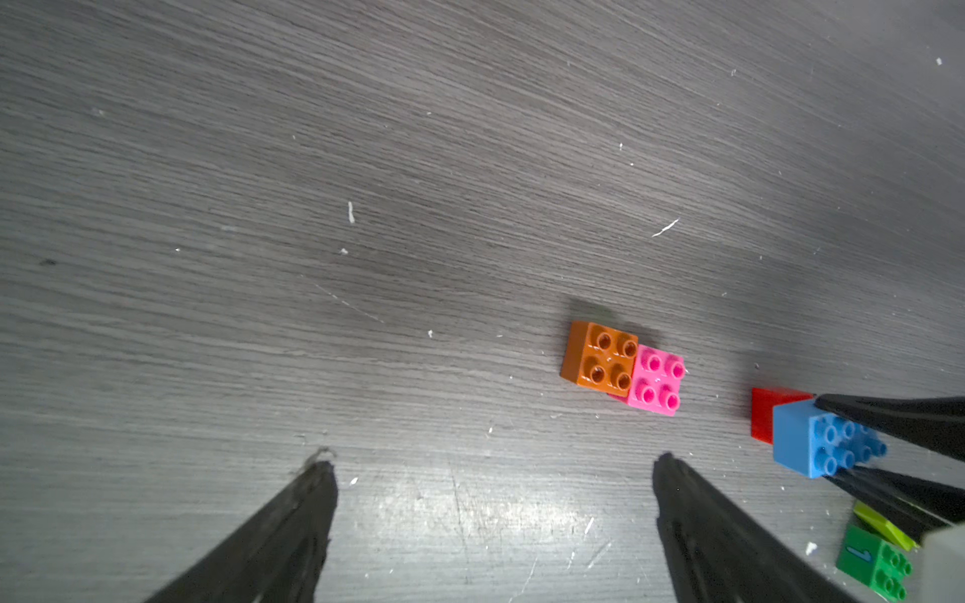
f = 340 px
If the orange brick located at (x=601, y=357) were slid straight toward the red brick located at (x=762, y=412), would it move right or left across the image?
right

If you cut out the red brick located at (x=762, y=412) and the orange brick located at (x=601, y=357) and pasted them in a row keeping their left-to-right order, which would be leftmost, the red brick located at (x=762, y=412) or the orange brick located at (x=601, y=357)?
the orange brick

